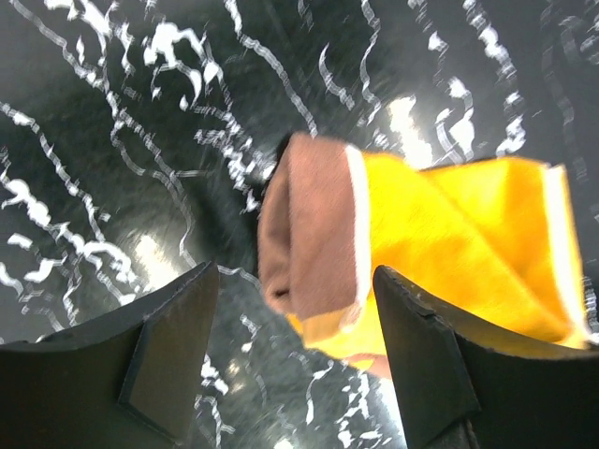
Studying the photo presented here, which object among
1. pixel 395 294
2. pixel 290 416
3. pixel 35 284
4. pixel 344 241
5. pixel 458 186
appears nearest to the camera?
pixel 395 294

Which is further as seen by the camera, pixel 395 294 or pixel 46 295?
pixel 46 295

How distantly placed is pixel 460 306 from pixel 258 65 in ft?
0.607

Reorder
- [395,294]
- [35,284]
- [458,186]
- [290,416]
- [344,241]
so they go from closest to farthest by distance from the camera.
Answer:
[395,294] → [344,241] → [35,284] → [458,186] → [290,416]

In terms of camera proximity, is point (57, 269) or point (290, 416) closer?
point (57, 269)

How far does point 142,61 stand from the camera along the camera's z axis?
0.670 ft

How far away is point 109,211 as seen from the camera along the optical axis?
0.703ft

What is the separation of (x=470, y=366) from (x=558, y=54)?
288 mm

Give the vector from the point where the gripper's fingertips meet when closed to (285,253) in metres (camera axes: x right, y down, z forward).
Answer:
(-0.007, -0.004, 0.069)

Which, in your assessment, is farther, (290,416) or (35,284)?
(290,416)

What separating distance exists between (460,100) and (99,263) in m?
0.257

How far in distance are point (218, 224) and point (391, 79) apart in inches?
5.73

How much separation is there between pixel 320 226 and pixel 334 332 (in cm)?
5.5

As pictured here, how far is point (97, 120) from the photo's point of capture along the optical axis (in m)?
0.205

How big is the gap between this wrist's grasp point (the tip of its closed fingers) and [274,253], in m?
0.074

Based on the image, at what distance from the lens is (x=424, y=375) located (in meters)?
0.090

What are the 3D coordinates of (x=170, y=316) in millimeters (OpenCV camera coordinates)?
(-34, 23, 95)

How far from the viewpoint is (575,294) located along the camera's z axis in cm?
23.4

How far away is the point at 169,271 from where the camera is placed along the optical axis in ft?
0.747

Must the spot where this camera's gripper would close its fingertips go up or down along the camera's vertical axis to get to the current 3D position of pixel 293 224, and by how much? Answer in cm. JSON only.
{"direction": "up", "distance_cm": 2.1}

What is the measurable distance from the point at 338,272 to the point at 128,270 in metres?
0.130

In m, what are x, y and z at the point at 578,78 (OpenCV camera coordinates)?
(0.204, -0.110, 0.266)

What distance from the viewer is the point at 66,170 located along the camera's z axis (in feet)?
0.674

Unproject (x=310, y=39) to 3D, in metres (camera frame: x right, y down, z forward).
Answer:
(0.006, -0.115, 0.221)

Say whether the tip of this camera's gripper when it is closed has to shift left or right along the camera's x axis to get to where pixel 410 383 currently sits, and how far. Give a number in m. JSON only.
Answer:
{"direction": "right", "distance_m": 0.033}

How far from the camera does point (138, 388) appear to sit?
7.7 cm

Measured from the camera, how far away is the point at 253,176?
228mm
